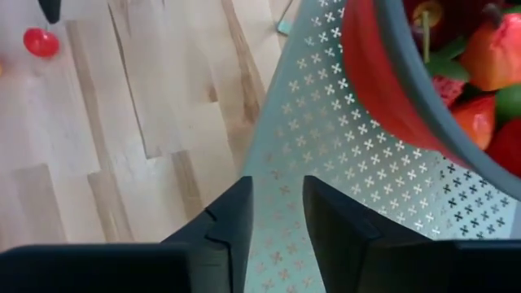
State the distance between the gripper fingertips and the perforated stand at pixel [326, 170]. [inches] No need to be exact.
approx 3 inches
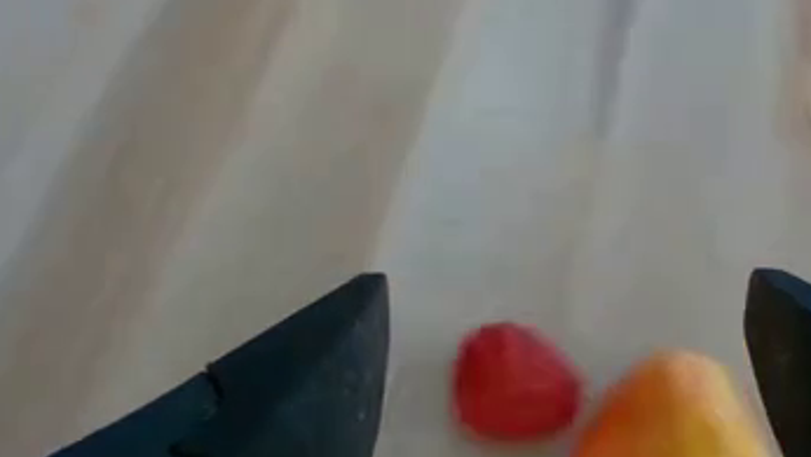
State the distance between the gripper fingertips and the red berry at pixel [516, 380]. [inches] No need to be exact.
approx 2 inches
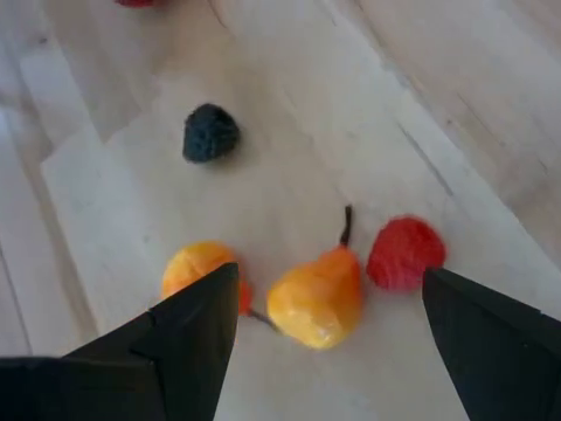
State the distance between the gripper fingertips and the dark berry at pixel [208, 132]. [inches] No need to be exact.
approx 3 inches
